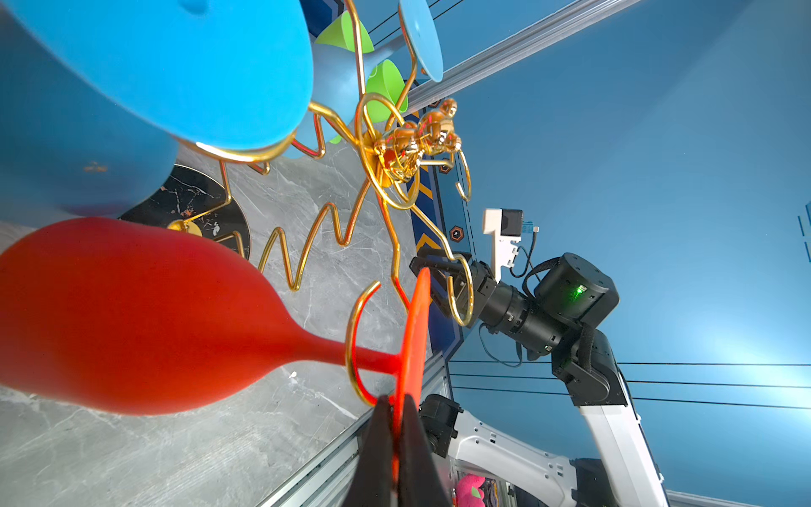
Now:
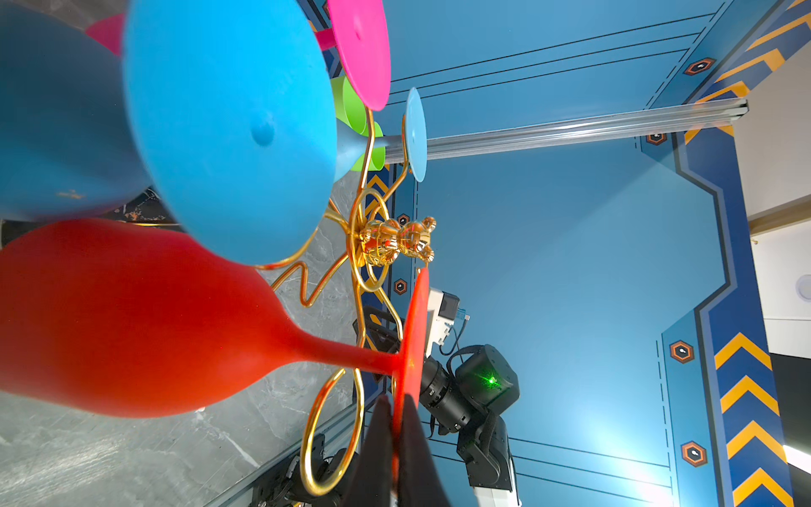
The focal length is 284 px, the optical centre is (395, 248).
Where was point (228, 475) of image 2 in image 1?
[332, 428]
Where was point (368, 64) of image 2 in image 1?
out of view
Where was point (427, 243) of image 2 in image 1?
[450, 131]
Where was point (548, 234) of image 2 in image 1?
[623, 126]
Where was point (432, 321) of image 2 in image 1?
[495, 244]
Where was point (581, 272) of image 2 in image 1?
[677, 159]
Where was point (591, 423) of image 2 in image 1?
[717, 333]
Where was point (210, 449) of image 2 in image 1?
[311, 407]
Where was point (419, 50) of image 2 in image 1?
out of view
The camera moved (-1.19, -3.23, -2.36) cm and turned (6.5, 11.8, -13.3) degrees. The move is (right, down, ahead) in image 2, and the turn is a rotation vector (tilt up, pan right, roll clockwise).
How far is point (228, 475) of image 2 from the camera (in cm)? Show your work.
Match in image 1: (332, 428)
Lens distortion: small, but non-square pixels can throw off triangulation
Depth by eye ≈ 42.3 cm
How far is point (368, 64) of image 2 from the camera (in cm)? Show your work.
Match in image 1: out of view, so can't triangulate
Depth by eye ≈ 15.6 cm
